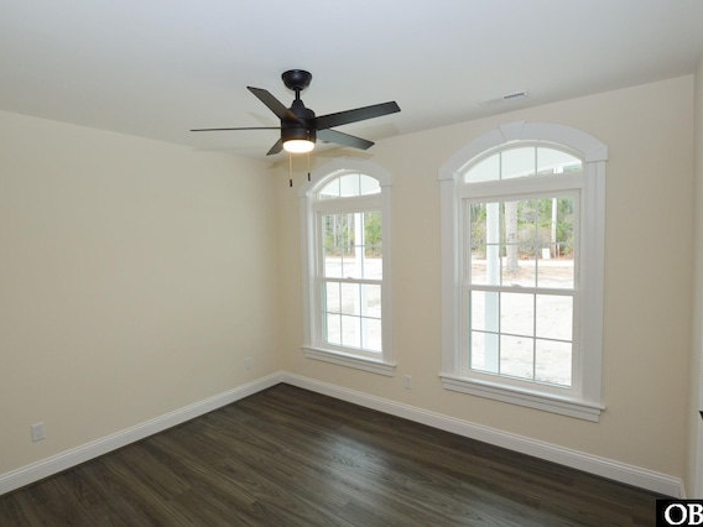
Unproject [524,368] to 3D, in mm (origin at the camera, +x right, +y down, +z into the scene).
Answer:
(1394, 845, 3040)

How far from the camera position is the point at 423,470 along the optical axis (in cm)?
277

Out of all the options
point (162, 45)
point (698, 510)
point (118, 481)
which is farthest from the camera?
point (118, 481)

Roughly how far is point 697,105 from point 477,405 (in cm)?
252

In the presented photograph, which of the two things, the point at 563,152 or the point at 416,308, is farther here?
the point at 416,308

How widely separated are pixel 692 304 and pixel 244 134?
11.3 ft

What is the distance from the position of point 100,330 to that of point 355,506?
7.95 ft

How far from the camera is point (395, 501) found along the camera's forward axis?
8.05ft

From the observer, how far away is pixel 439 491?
2.53m

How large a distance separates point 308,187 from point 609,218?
282 cm

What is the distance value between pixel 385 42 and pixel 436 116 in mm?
1208

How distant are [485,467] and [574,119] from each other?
102 inches

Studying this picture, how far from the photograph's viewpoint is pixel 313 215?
426cm

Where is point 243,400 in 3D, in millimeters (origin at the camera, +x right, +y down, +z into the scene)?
(-1182, 1494, 4121)

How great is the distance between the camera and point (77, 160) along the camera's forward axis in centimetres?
297

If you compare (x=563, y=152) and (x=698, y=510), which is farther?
(x=563, y=152)

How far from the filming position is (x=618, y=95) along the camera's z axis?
2483 millimetres

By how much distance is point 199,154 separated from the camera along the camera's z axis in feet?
12.4

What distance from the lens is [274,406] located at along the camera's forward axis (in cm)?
394

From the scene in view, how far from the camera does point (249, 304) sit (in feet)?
14.1

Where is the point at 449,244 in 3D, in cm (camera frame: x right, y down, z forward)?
(84, -16, 322)

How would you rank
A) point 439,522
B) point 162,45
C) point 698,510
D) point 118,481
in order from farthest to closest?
point 118,481 > point 439,522 > point 162,45 > point 698,510

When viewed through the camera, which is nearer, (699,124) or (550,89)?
(699,124)
